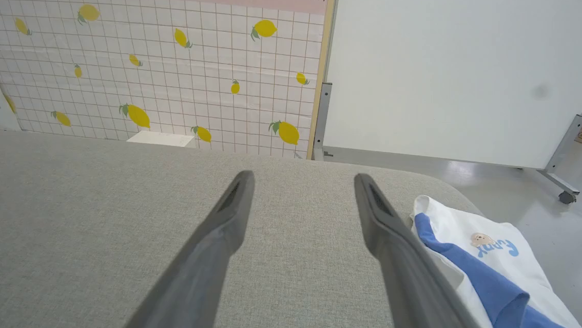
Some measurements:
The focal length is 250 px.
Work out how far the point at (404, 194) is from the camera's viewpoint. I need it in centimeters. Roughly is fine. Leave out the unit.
42
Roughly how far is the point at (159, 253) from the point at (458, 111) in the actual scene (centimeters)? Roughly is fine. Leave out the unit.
121
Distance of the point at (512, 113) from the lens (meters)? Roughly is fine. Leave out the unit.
1.05
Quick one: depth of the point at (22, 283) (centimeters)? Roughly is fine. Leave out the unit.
23
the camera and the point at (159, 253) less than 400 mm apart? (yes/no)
Yes.
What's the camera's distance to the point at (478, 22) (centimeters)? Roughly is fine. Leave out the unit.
89
